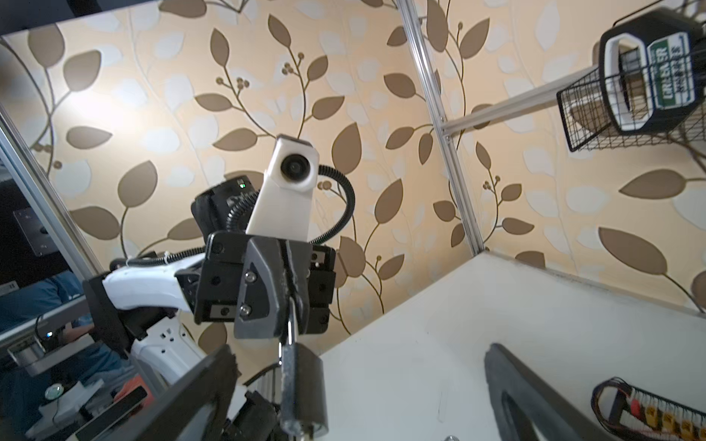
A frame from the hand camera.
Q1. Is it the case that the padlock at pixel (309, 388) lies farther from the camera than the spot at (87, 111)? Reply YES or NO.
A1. NO

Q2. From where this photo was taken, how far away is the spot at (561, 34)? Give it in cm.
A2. 45.3cm

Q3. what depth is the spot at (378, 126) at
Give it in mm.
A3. 793mm

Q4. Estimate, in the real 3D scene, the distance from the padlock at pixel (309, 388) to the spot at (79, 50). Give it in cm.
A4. 87.5cm

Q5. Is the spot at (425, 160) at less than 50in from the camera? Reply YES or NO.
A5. YES

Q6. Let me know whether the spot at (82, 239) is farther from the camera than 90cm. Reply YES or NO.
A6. NO

